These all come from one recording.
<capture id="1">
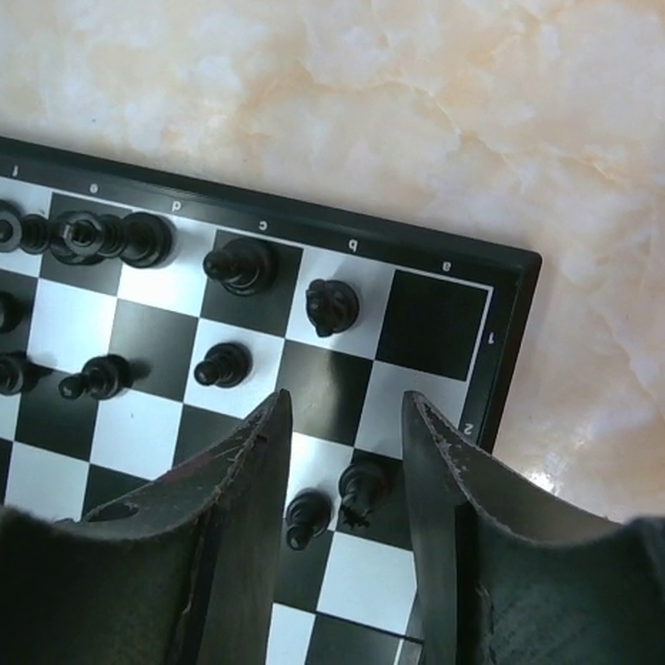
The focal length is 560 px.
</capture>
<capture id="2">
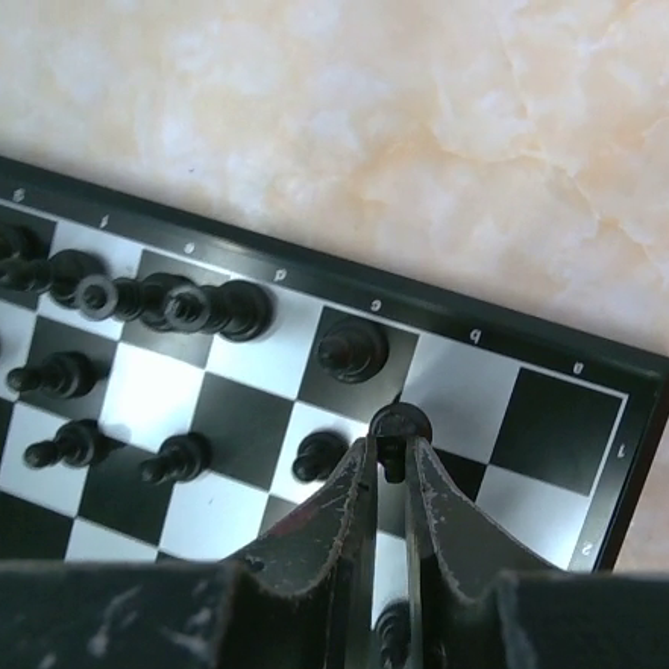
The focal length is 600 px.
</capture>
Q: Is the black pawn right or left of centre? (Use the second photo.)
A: left
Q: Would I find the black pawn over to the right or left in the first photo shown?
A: left
